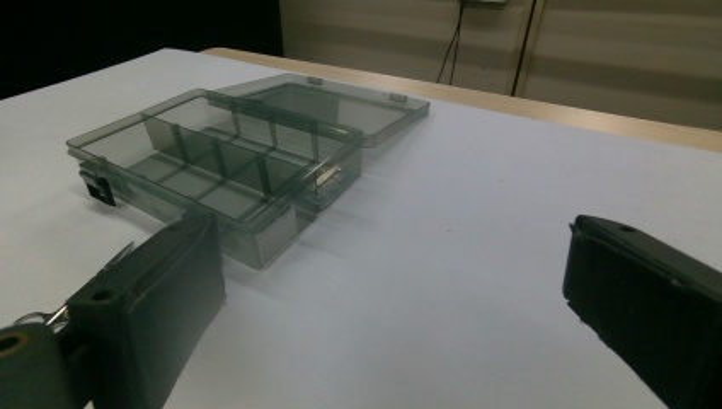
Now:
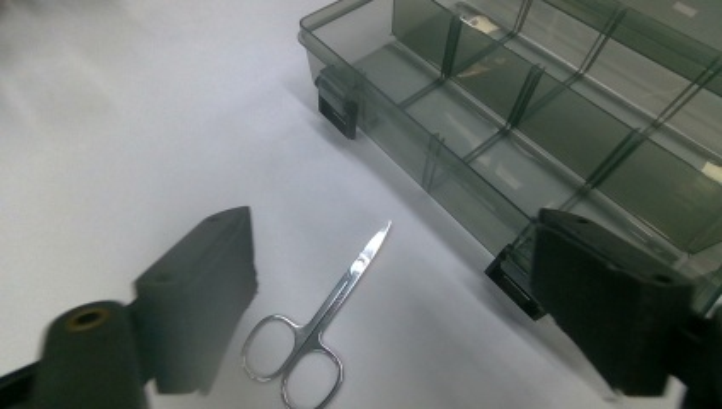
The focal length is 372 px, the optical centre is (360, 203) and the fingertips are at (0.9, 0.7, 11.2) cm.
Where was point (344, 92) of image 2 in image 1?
[94, 172]
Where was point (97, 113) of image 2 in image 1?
out of view
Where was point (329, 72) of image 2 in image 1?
[86, 164]
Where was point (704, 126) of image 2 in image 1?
[330, 155]
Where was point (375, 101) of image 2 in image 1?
[124, 177]
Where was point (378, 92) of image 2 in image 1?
[124, 171]
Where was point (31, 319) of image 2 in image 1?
out of view
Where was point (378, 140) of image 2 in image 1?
[136, 204]
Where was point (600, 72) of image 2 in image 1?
[281, 143]
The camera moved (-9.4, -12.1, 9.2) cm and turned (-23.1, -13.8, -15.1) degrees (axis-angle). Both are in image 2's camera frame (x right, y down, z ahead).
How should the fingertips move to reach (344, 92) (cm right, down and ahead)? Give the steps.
Match in image 1: (94, 172)
Lens distortion: small
Corrected for the turn = (94, 172) rotated by (23.1, 13.8, 15.1) degrees = (219, -39)
Parallax in y = -39 - 92 = -131 px
Pixels from centre = -39 - 203 = -242 px
Depth = (focal length · move down - pixels from centre · move ahead) / parallax = (372 · (-12.1) - (-242) · 9.2) / (-131) = (-4501.2 - (-2226.4)) / (-131) = -2274.8 / (-131) = 17.4 cm
Right of the camera = (x - centre x) · depth / focal length = (344 - 360) · 17.4 / 372 = -0.7 cm
Down from the camera = (y - centre y) · depth / focal length = (92 - 203) · 17.4 / 372 = -5.2 cm
Offset = (right, down, depth) - fingertips = (-0.7, -5.2, 17.4) - (0.9, 0.7, 11.2) = (-1.6, -5.9, 6.2) cm
Would the fingertips close on that exact spot? no
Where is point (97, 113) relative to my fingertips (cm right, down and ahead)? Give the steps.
Match in image 1: out of view, so can't triangulate
Depth ≈ 21.6 cm
Right of the camera = (x - centre x) · depth / focal length = (97 - 360) · 21.6 / 372 = -15.3 cm
Down from the camera = (y - centre y) · depth / focal length = (113 - 203) · 21.6 / 372 = -5.2 cm
Offset = (right, down, depth) - fingertips = (-15.3, -5.2, 21.6) - (0.9, 0.7, 11.2) = (-16.2, -5.9, 10.4) cm
Would the fingertips close on that exact spot? no
